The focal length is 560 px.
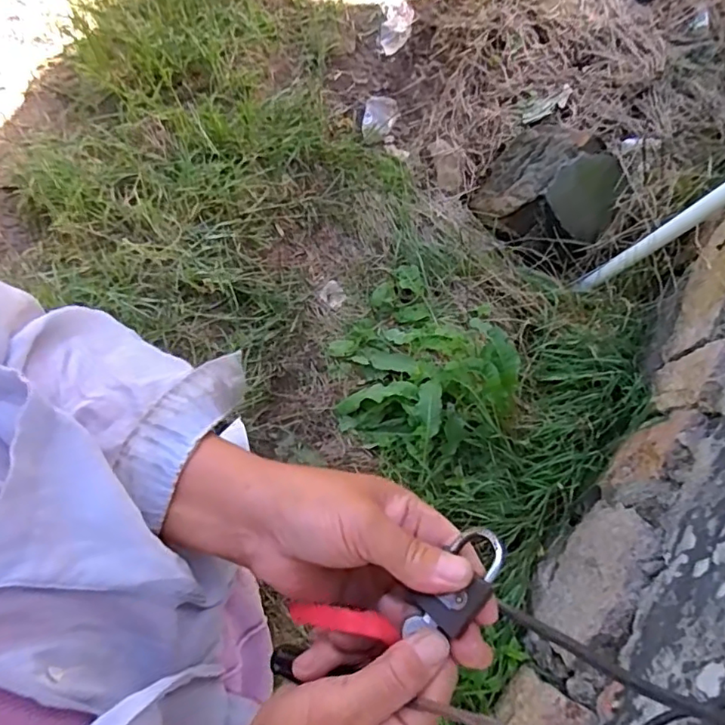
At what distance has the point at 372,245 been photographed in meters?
1.47

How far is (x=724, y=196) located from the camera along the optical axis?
3.556ft

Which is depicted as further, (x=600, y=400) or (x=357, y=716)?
(x=600, y=400)

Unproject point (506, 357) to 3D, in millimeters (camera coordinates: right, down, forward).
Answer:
(292, -10, 1136)

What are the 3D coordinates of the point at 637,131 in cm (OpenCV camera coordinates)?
(80.4, -67.4, 163.5)

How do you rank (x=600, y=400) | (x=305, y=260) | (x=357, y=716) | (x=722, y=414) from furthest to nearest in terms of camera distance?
(x=305, y=260)
(x=600, y=400)
(x=722, y=414)
(x=357, y=716)

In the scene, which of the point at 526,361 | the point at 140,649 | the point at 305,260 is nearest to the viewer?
the point at 140,649

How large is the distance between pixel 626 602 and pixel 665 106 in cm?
145.1

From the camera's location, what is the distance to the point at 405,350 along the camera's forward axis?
1.37 metres

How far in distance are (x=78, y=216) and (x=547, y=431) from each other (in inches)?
45.20

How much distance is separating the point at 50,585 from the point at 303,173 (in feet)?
4.51

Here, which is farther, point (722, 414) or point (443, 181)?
point (443, 181)

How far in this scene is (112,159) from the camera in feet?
4.55

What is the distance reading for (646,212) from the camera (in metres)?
1.36

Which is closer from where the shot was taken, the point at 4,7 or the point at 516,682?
the point at 516,682

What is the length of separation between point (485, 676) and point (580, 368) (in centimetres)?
63.6

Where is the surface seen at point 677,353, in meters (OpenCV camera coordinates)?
(0.648, -0.019, 1.153)

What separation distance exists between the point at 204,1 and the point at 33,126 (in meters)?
0.61

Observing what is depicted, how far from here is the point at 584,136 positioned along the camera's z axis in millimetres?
1346

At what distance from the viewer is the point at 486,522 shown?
1147 millimetres

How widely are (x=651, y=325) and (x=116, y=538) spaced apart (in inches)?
52.66

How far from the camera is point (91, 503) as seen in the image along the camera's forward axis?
23.7 centimetres

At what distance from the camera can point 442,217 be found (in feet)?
4.85
